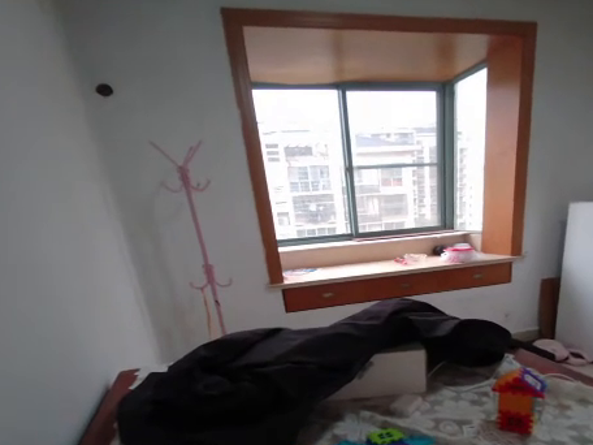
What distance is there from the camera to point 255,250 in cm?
208.9

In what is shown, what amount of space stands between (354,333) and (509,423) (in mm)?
335

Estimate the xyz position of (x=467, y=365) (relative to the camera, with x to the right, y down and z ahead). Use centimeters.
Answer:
(39.0, 42.3, 84.2)

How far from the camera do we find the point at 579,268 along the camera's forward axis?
2.341 meters

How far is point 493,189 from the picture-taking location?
2.718m

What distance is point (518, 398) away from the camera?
1.825ft

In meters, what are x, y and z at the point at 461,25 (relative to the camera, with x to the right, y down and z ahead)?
(0.782, -1.173, 2.265)

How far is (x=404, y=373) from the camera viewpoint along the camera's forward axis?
713 mm

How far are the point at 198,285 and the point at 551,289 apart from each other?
7.552 ft

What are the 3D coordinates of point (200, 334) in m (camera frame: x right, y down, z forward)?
(-0.475, 0.715, 1.945)

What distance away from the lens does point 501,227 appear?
8.864 ft

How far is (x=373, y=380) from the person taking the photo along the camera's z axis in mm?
685

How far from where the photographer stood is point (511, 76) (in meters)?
2.475

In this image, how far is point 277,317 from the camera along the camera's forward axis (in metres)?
2.237
